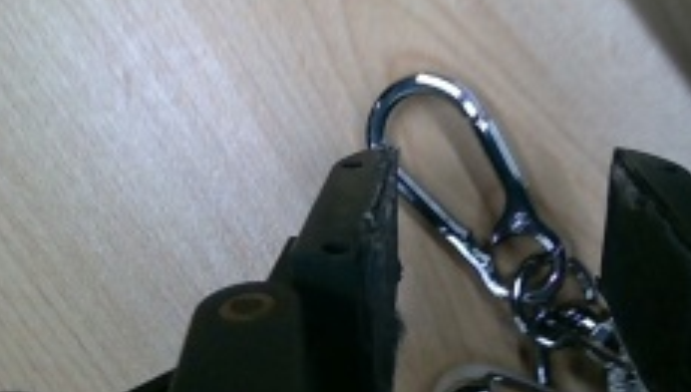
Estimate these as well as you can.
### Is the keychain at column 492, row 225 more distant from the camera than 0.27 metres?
No.

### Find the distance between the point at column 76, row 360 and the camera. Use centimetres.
12.9 centimetres.

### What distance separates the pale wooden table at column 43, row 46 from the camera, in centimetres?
12.7 centimetres.

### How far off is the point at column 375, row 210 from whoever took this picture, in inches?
3.3 inches.

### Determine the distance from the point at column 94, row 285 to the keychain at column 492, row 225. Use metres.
0.073 metres.

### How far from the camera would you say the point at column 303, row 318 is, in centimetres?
7.3 centimetres.

